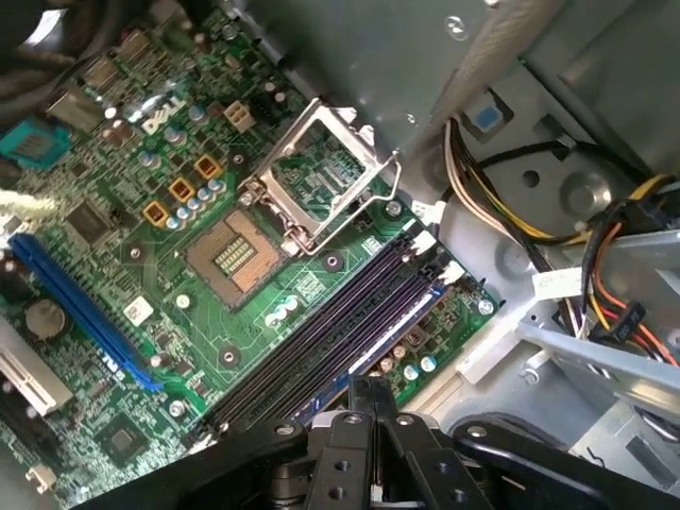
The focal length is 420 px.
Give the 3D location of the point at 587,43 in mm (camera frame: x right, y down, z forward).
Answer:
(117, -103, 197)

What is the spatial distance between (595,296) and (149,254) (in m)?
0.228

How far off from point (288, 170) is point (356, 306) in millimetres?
81

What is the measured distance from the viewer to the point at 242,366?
0.224 meters

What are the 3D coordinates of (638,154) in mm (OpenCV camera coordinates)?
(157, -56, 220)

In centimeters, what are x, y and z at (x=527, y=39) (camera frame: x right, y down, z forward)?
(8.4, -9.9, 18.7)

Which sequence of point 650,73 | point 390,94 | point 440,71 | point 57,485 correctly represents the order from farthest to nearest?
point 57,485, point 650,73, point 390,94, point 440,71

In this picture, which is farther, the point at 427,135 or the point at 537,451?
the point at 427,135

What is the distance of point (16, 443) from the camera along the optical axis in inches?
8.70

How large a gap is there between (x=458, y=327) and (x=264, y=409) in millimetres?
111

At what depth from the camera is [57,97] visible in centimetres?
19.6

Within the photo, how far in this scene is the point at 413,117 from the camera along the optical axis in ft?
0.518

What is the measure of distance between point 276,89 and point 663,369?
8.19 inches

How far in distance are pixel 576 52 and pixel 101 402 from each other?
0.305 metres

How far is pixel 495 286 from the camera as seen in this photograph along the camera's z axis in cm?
23.6

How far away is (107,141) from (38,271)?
0.077 meters

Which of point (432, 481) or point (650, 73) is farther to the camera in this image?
point (650, 73)

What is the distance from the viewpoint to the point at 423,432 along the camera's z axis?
108mm

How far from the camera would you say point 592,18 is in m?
0.183

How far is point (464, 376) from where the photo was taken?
0.229 m

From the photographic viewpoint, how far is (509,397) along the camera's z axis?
238 millimetres

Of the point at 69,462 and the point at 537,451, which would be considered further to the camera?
the point at 69,462

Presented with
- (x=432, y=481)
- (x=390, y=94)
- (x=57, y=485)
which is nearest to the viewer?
(x=432, y=481)
